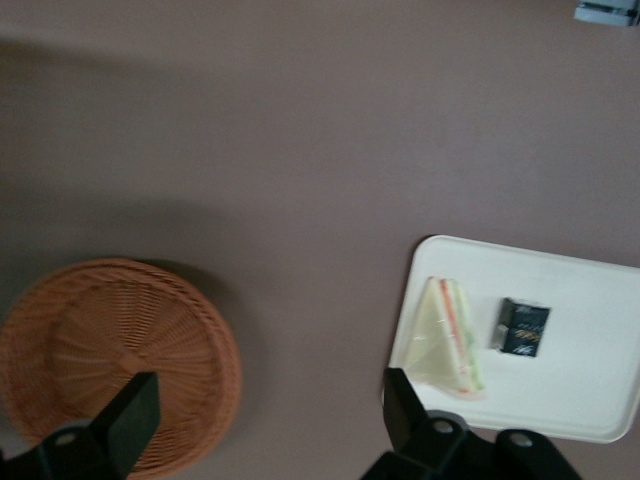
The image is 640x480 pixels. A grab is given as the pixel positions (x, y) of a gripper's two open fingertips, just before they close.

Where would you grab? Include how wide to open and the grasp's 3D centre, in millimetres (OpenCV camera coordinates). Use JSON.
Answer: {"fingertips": [[496, 353], [507, 292]], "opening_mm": 87, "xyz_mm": [244, 106, 527]}

